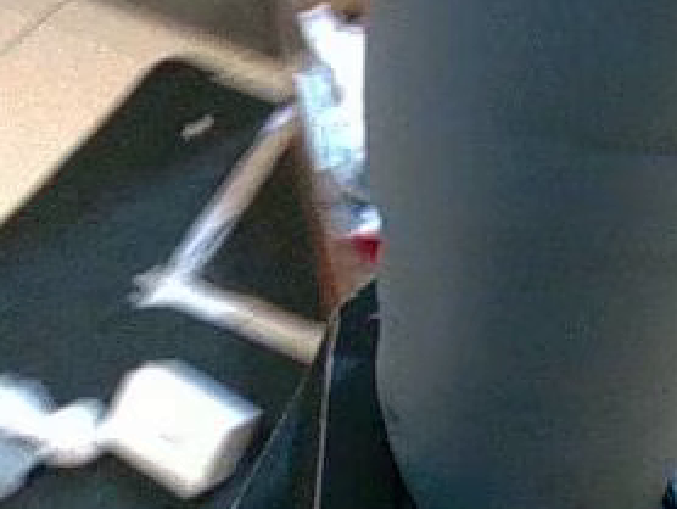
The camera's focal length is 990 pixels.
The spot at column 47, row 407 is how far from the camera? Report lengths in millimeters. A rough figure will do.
926
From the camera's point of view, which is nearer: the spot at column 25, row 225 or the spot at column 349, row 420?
spot at column 349, row 420
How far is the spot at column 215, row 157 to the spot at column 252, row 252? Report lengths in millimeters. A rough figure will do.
144
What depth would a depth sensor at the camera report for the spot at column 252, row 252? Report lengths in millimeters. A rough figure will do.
1046
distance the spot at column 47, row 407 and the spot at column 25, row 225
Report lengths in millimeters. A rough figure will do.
225
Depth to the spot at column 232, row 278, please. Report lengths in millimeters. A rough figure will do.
1023
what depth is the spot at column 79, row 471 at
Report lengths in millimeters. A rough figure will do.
888
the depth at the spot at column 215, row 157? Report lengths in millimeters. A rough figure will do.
1128
